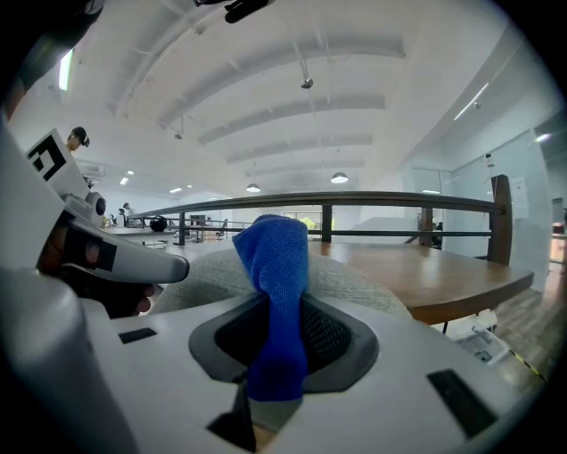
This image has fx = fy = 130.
From the camera's point of view, which is nearer: the spot at pixel <333, 153> or the cloth located at <280, 266>?
cloth located at <280, 266>
Between the cloth located at <280, 266> and the spot at pixel <288, 138>, what's the distance, in centimetres? Round it. Digits only.
478
Order the spot at pixel <373, 124> and the spot at pixel <255, 160> by distance to the camera: which is closest?
spot at pixel <373, 124>
whats closer to the camera the spot at pixel <191, 126> or the spot at pixel <288, 138>
spot at pixel <191, 126>
Calculate the distance from the spot at pixel <255, 160> to the spot at pixel <191, 126>. (in centimetres) Round it. Digits only.
265
Find the distance between the spot at pixel <325, 144> and the camera. (in centimetres) Round it. Digits only.
398
Please estimate how far the spot at pixel <325, 144> lies from the spot at pixel <384, 197>. (in centimetres) Round it. Digits only.
430
